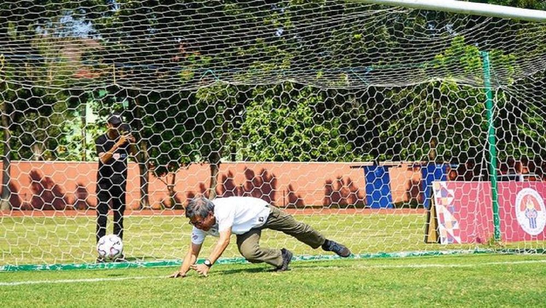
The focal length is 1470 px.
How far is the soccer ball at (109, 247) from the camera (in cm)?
1564.1
